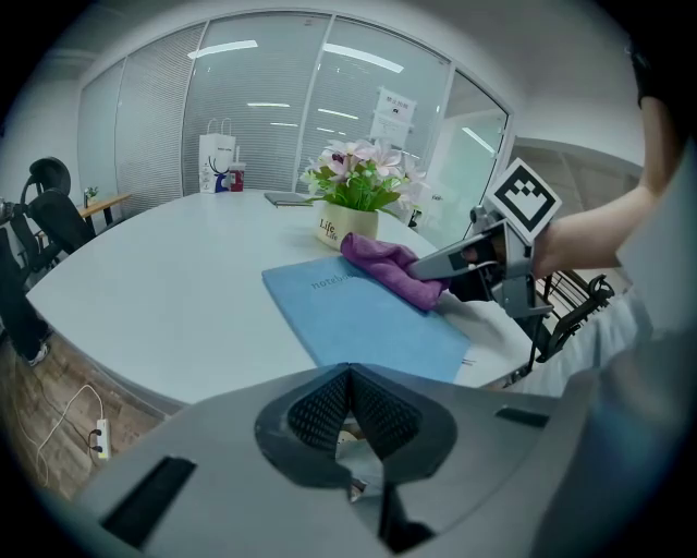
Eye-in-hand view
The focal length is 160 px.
Please tell me the depth of pixel (313, 141) as seen from the camera. In cm, please. Roughly is fine. Around 105 cm.
Please tell me the depth of pixel (303, 170) as seen from the camera. In cm, please. Roughly is fine. Around 118 cm.
Please tell me the depth of pixel (374, 397) as seen from the camera. In cm, please. Roughly is fine. Around 7 cm.
Please tell me the depth of pixel (234, 306) as seen from the camera. In cm, please. Roughly is fine. Around 14 cm.
Please tell me the depth of pixel (379, 417) as seen from the camera. In cm, please. Roughly is fine. Around 7 cm.
Please tell me the depth of pixel (490, 244) as seen from the camera. In cm, please. Roughly is fine. Around 14 cm.
